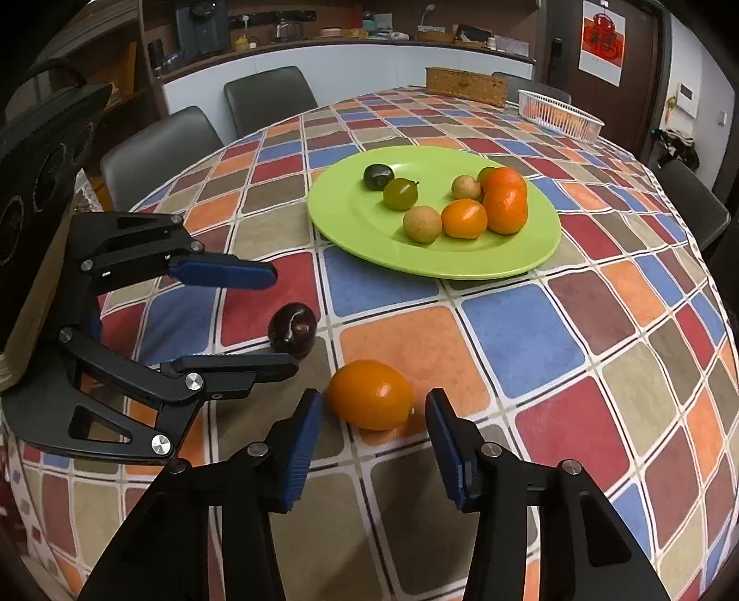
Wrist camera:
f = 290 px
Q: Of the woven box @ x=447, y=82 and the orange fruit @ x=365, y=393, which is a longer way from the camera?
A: The woven box
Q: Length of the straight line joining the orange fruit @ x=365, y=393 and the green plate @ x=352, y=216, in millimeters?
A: About 152 mm
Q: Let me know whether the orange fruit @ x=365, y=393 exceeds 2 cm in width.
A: Yes
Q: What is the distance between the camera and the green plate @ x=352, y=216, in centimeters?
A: About 21.5 cm
